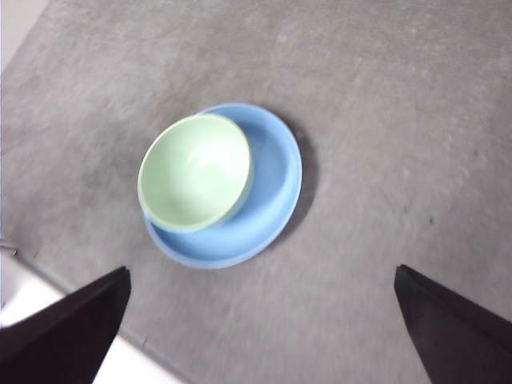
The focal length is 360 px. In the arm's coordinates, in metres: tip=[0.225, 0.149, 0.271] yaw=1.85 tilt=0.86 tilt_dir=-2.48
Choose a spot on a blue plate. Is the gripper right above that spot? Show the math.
Blue plate: pixel (226, 244)
Going straight down, the gripper lands at: (366, 322)
Offset right in the picture ≈ -0.140 m
Offset up in the picture ≈ 0.082 m
Picture right, in the arm's axes = (cos(yaw), sin(yaw)) = (cos(1.85), sin(1.85)) = (-0.276, 0.961)
Picture up, in the arm's axes = (-sin(yaw), cos(yaw)) = (-0.961, -0.276)
Move = offset right × picture right + offset up × picture up = -0.140 × (-0.276, 0.961) + 0.082 × (-0.961, -0.276) = (-0.040, -0.157) m
New position = tip + move = (0.225, 0.149) + (-0.040, -0.157) = (0.185, -0.008) m
Length of the move = √((-0.040)² + (-0.157)²) = 0.162 m
Lined up (within 0.02 m)? 0.162 ≥ 0.02, so no
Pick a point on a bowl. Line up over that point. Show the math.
Bowl: pixel (194, 174)
Going straight down, the gripper lands at: (366, 322)
Offset right in the picture ≈ -0.180 m
Offset up in the picture ≈ 0.169 m
Picture right, in the arm's axes = (cos(yaw), sin(yaw)) = (cos(1.85), sin(1.85)) = (-0.276, 0.961)
Picture up, in the arm's axes = (-sin(yaw), cos(yaw)) = (-0.961, -0.276)
Move = offset right × picture right + offset up × picture up = -0.180 × (-0.276, 0.961) + 0.169 × (-0.961, -0.276) = (-0.113, -0.220) m
New position = tip + move = (0.225, 0.149) + (-0.113, -0.220) = (0.112, -0.071) m
Length of the move = √((-0.113)² + (-0.220)²) = 0.247 m
Already lined up (within 0.02 m)? 0.247 ≥ 0.02, so no
